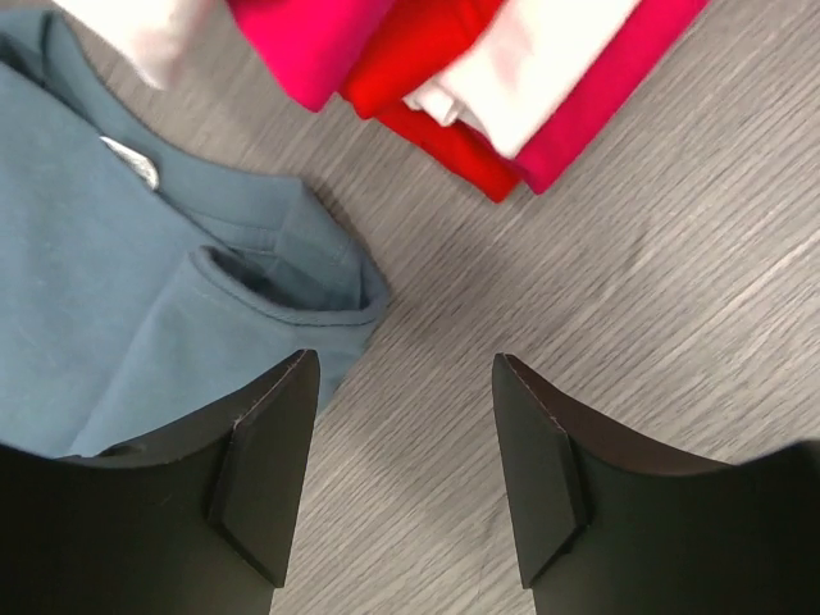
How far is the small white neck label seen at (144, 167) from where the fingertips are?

Approximately 0.153 metres

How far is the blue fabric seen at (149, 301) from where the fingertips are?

Approximately 0.136 metres

